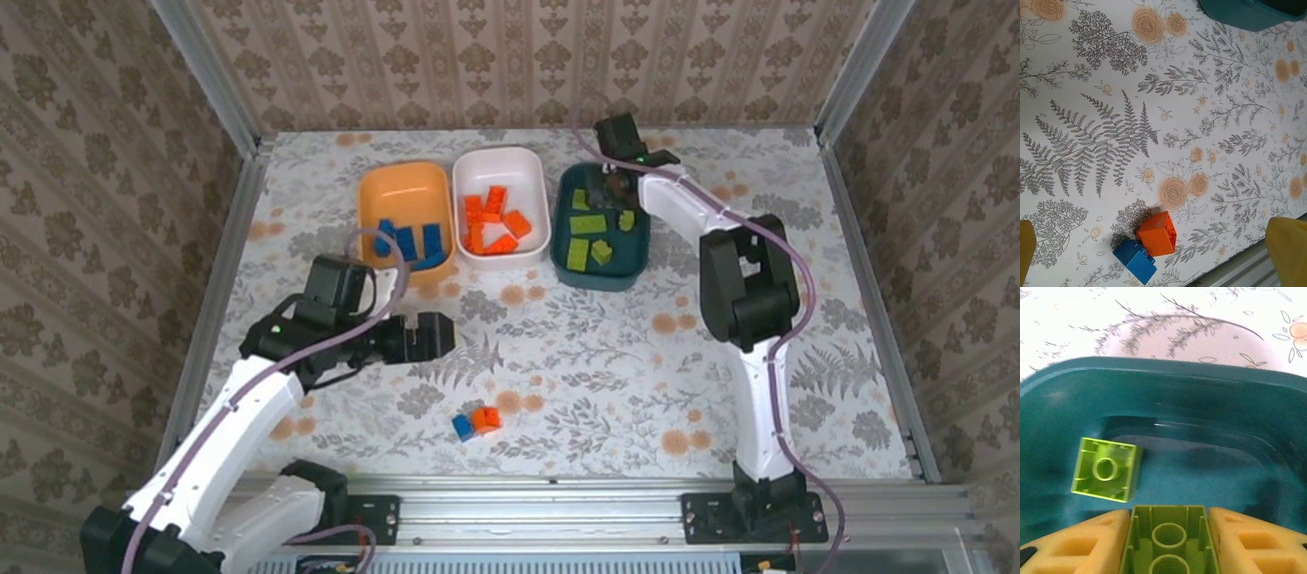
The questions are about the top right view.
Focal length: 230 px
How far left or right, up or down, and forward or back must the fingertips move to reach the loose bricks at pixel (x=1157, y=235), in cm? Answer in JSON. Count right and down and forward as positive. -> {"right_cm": 0.9, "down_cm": 11.2, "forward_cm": 10.0}
